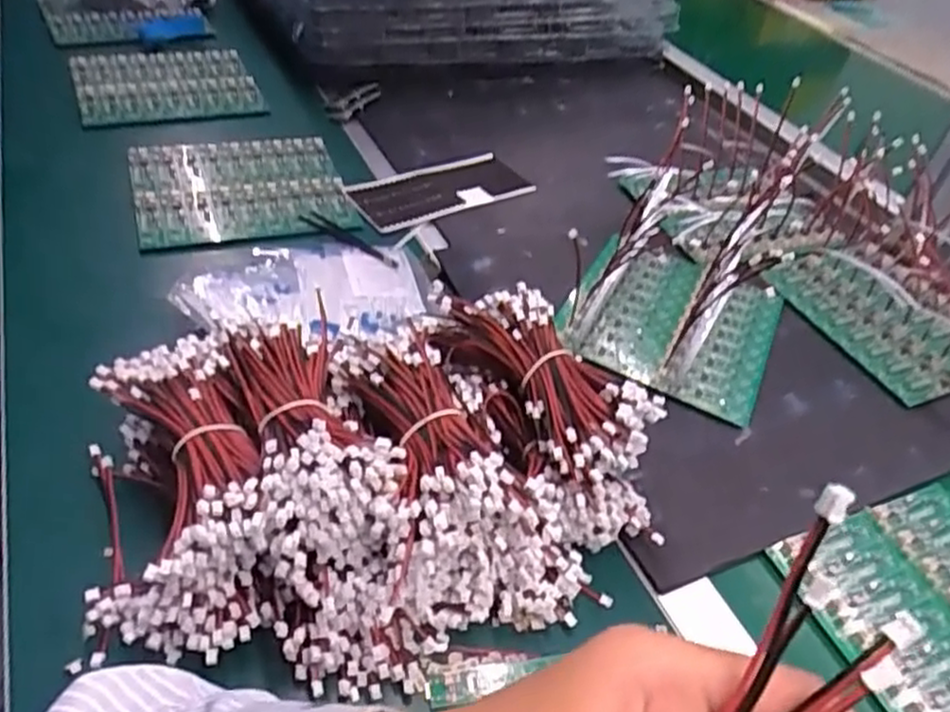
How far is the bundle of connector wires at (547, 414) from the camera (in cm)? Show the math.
Opposite edges: (430, 335), (664, 538)
True size ≈ 21.1 cm
Apparent size = √((664 − 430)² + (538 − 335)²) = 310 px
Focal length ≈ 720 px
Depth = focal length × true size ÷ apparent size = 720 × 21.1 ÷ 310 = 49.0 cm
